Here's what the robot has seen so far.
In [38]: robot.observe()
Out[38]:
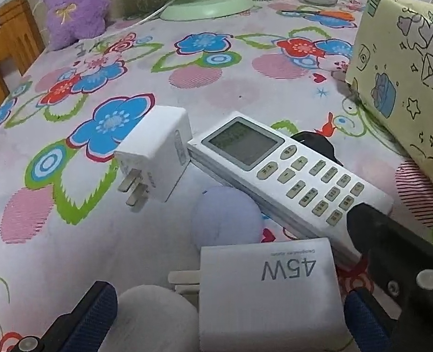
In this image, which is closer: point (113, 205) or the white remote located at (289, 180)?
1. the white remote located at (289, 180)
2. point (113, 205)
1. the white remote located at (289, 180)
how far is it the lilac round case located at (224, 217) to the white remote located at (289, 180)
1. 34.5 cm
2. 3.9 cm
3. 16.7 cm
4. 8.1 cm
2. 3.9 cm
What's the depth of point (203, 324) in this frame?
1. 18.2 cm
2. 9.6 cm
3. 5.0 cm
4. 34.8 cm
2. 9.6 cm
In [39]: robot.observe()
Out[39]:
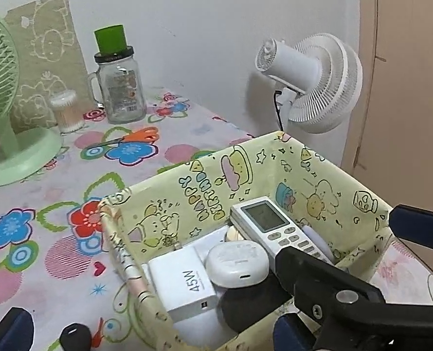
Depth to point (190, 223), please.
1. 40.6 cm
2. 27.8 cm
2. 27.8 cm
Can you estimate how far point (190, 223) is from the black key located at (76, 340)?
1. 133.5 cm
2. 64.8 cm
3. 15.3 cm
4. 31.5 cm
3. 15.3 cm
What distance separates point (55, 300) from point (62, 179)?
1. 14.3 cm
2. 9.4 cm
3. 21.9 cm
3. 21.9 cm
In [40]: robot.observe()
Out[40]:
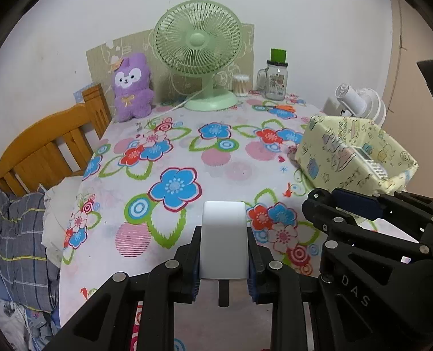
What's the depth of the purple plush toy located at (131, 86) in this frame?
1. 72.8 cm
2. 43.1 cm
2. 43.1 cm
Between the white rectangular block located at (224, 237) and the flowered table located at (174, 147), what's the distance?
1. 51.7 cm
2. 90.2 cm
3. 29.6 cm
3. 29.6 cm
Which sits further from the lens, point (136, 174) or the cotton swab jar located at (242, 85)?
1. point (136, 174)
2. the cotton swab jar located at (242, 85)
2. the cotton swab jar located at (242, 85)
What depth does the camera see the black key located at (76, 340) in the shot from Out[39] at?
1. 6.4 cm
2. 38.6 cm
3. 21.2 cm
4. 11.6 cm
3. 21.2 cm
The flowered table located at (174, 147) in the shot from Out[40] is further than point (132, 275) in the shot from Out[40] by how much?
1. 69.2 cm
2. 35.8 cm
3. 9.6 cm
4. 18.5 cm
4. 18.5 cm
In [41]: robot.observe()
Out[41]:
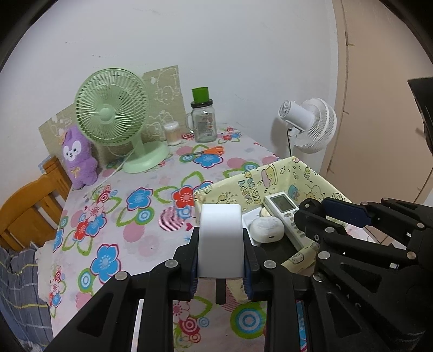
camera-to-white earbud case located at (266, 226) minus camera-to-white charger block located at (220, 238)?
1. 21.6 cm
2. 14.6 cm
2. 14.6 cm
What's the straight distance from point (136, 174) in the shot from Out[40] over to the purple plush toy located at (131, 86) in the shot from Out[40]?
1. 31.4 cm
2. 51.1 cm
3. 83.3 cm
1. 31.4 cm
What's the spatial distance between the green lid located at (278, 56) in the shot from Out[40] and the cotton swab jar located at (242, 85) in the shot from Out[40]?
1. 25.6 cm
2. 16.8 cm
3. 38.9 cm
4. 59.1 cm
2. 16.8 cm
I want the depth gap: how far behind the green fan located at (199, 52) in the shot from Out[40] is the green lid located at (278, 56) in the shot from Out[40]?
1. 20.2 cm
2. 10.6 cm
2. 10.6 cm
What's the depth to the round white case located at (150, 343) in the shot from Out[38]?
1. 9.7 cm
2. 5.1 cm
1. 9.7 cm
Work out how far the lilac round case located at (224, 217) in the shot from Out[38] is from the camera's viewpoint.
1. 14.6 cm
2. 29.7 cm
1. 14.6 cm
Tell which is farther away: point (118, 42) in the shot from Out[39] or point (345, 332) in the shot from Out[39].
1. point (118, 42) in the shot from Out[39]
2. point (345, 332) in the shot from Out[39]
1. point (118, 42) in the shot from Out[39]
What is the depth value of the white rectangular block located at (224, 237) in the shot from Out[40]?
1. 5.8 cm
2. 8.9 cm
2. 8.9 cm
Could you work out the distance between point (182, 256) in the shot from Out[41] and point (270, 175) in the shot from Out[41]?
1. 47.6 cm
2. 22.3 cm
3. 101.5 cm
2. 22.3 cm
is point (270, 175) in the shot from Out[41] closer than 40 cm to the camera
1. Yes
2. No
1. Yes
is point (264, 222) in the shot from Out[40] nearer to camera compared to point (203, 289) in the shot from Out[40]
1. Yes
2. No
2. No
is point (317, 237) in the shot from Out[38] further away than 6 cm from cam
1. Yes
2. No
1. Yes
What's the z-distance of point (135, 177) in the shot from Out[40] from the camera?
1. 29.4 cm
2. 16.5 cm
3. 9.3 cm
1. 29.4 cm
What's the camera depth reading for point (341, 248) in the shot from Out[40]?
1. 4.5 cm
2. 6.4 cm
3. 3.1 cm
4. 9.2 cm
2. 6.4 cm
